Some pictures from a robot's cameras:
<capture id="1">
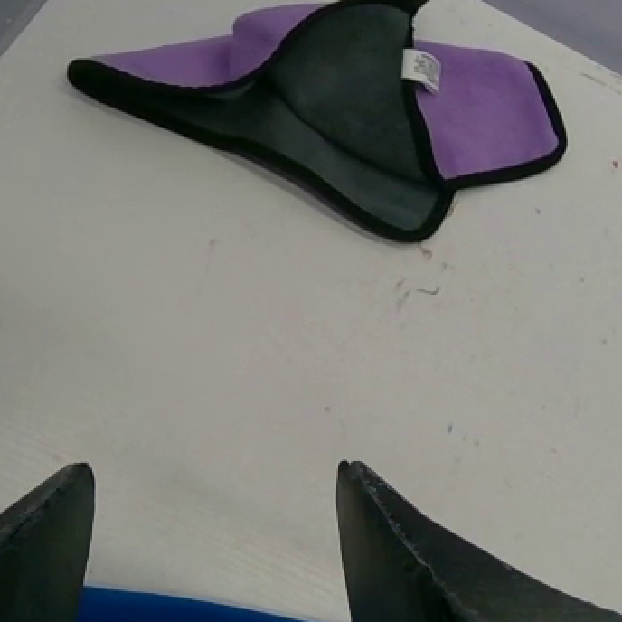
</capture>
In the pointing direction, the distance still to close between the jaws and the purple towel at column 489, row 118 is 381 mm.
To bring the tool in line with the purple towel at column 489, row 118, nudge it right.
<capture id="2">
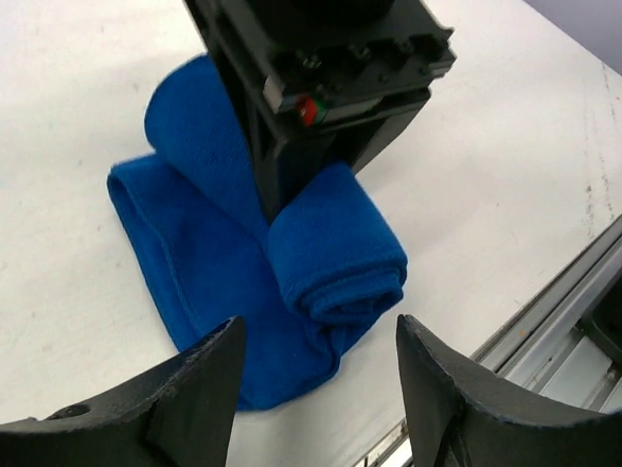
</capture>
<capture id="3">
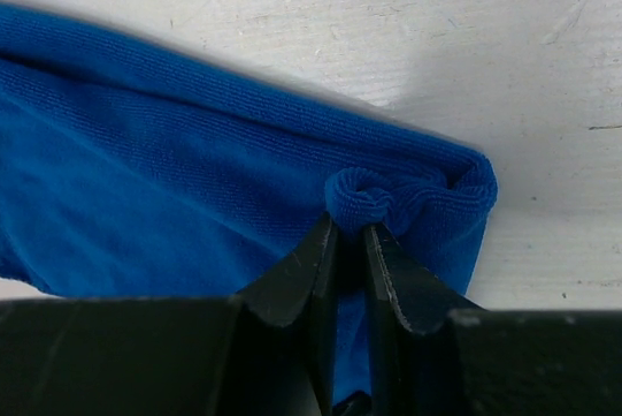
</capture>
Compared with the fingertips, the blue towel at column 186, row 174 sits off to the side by 59 mm left.
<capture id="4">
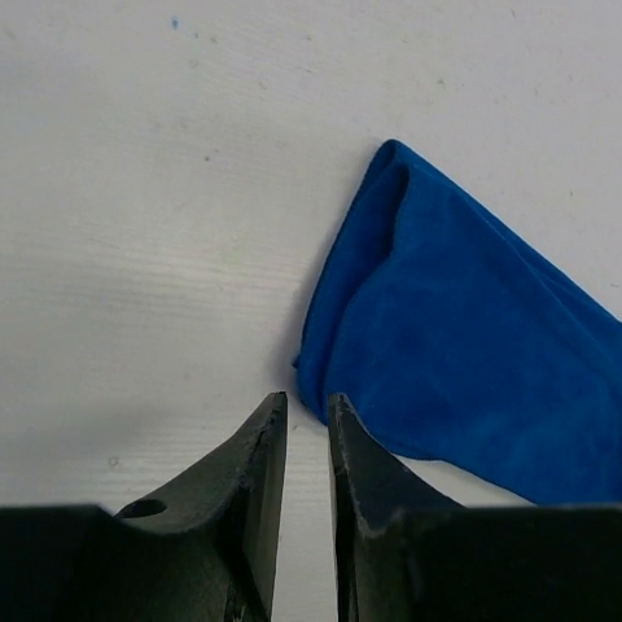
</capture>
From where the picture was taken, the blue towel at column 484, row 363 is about 307 mm away.
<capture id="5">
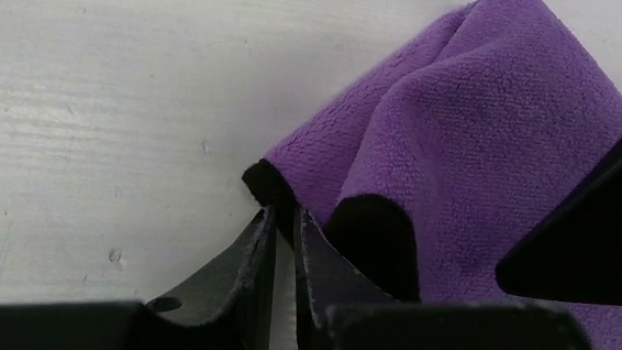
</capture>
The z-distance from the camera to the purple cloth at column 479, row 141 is 159 mm.
